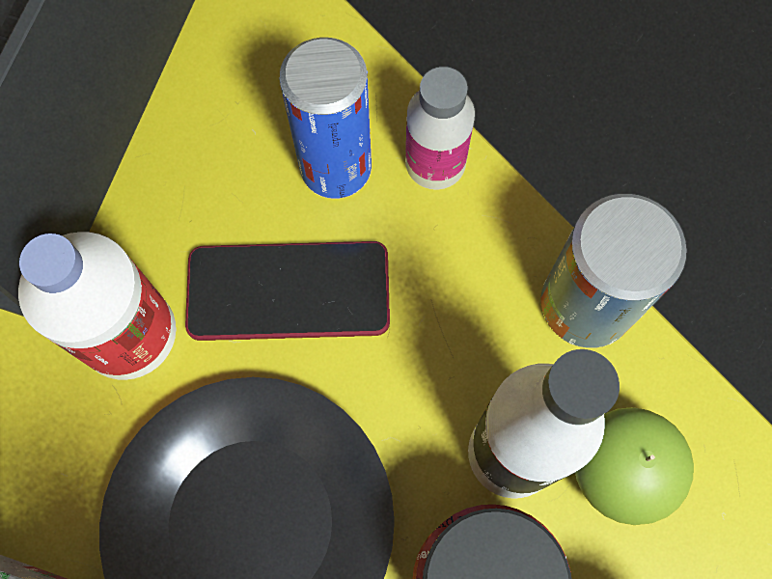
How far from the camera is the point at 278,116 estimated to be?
2.208 feet

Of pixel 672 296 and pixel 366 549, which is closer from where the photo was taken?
pixel 366 549

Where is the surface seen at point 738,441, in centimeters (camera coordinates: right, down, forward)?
(23.8, 10.2, 59.7)

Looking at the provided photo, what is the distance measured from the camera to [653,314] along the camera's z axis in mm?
624

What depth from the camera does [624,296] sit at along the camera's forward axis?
503 millimetres

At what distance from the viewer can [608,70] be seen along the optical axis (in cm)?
162.3

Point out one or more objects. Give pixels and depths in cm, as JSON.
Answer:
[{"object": "can", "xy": [612, 269], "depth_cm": 50.5}]

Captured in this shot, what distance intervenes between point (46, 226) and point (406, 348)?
0.822 ft

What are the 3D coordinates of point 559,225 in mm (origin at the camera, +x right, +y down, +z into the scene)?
(126, -47, 645)

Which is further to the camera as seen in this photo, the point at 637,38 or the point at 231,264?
the point at 637,38

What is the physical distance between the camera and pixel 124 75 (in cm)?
60.9

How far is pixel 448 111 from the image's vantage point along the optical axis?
55.8cm

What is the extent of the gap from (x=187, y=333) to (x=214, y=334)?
0.019m

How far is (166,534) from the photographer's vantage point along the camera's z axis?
1.890 feet

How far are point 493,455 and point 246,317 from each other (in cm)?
21.6

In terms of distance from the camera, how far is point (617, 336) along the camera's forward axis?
591 mm

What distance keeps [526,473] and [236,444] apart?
0.721 ft
